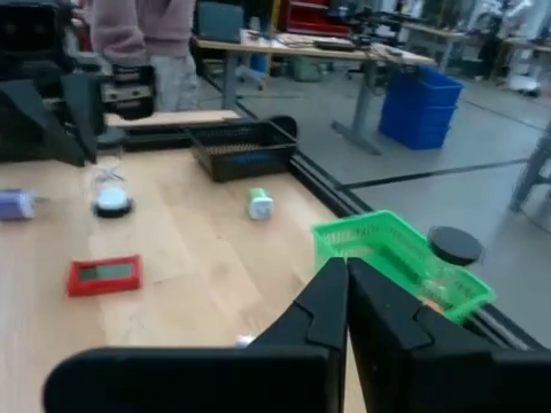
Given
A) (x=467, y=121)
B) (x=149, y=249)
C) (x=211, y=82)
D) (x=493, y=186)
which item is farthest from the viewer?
(x=467, y=121)

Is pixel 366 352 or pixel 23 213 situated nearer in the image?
pixel 366 352

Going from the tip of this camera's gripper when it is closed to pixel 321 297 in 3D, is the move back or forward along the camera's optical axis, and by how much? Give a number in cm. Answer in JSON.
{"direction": "back", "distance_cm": 3.1}

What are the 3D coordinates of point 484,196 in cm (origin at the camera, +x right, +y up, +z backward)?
(148.7, 7.0, -250.8)

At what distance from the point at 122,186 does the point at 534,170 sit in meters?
2.552

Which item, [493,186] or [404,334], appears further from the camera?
[493,186]

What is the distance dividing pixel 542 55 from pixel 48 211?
669.6 cm

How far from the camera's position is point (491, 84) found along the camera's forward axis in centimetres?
559.9

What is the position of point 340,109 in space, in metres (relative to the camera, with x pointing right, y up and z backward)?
(0.702, 1.044, -3.956)

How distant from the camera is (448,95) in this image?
9.669 feet

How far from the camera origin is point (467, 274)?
0.334m

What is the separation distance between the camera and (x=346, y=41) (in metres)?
2.693

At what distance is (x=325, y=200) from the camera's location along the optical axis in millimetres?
541

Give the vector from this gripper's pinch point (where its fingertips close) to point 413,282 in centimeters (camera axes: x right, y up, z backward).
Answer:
(13.3, -6.5, -29.0)

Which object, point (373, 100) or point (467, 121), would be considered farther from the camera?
point (467, 121)

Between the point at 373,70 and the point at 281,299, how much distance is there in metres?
2.836

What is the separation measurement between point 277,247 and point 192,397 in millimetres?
409

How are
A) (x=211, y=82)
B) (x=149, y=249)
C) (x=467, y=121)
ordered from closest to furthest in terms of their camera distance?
1. (x=149, y=249)
2. (x=211, y=82)
3. (x=467, y=121)

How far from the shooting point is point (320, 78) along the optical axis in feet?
16.488

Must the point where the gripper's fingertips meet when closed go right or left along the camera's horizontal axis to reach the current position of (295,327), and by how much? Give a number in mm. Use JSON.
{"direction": "left", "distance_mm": 17}

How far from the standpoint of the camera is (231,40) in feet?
6.779

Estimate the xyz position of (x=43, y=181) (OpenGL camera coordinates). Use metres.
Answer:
(-0.306, 0.033, -0.517)

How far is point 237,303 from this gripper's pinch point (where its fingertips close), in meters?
0.271

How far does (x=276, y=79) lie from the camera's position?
4.708m

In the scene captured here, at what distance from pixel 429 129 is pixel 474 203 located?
36.66 inches

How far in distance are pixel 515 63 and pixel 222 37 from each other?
522.3cm

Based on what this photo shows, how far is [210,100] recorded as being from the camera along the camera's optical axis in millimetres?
3340
